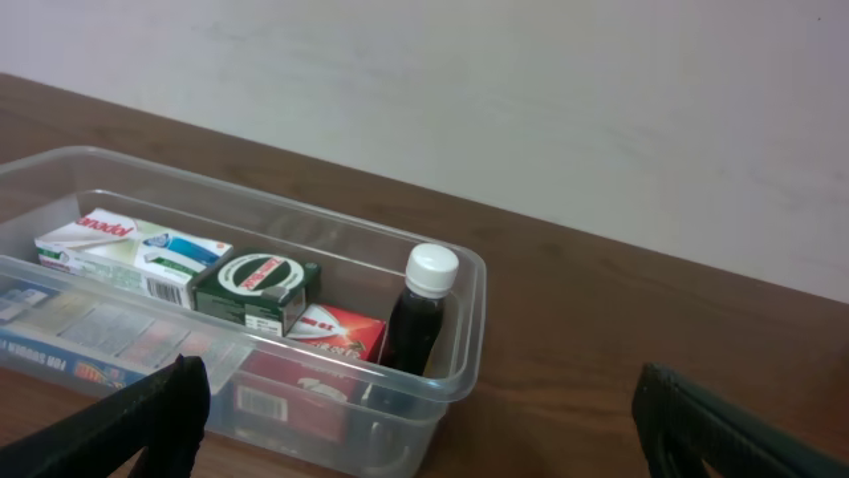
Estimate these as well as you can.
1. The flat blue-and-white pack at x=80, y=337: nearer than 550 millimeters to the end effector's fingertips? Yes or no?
Yes
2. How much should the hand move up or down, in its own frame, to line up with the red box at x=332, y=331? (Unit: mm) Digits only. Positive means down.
107
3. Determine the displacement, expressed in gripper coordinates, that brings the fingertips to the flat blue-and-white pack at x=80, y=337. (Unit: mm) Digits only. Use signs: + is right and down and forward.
-206, 91, 135
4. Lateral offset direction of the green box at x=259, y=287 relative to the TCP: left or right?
left
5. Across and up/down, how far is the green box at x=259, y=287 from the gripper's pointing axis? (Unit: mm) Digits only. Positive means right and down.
-107, 75
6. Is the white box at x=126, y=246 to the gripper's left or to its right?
left
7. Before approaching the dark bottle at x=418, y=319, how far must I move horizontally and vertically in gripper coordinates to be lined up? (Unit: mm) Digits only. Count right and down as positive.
-2, 81
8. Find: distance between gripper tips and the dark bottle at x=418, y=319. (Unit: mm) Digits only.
165
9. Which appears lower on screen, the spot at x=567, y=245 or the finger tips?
The finger tips
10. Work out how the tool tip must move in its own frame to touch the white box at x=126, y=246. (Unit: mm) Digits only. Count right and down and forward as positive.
-203, 56, 190
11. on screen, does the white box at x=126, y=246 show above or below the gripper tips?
Above
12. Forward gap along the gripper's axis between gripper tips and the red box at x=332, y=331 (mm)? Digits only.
165
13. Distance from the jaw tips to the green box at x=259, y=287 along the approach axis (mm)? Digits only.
169
